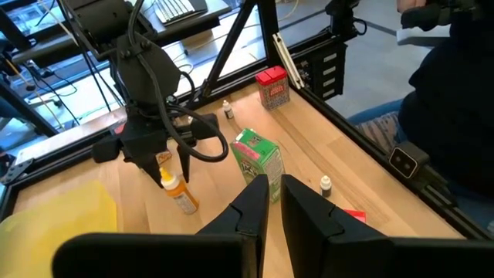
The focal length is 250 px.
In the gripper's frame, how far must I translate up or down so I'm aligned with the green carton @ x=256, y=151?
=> down 84 mm
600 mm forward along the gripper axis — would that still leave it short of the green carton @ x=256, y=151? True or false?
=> false
